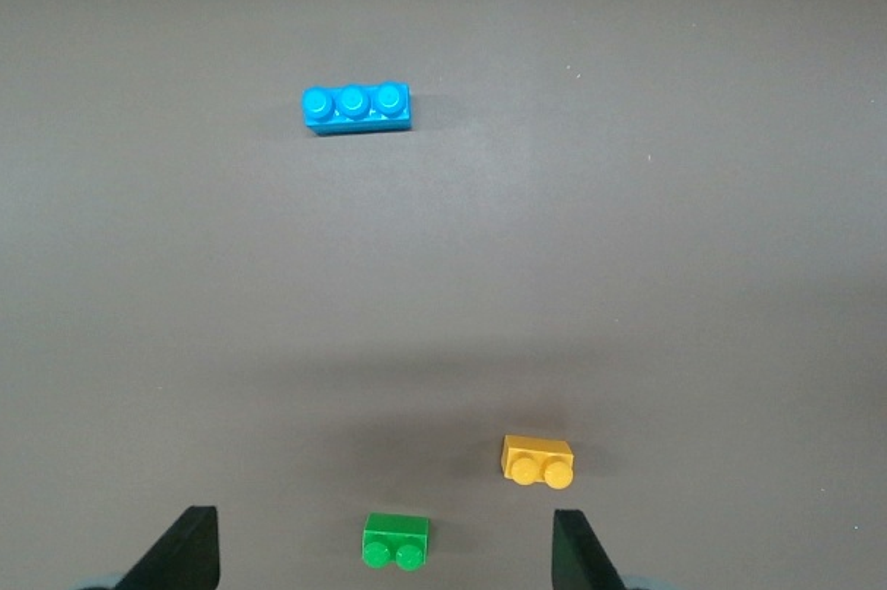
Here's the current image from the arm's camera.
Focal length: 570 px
If a vertical line swept across the image from right to left, which would it hit last: the yellow block at (x=531, y=460) or the green two-stud brick at (x=395, y=538)? -> the green two-stud brick
Imagine looking back at the camera from the far side of the scene. Would the yellow block at (x=531, y=460) be on your right or left compared to the green two-stud brick at (x=395, y=538)? -> left
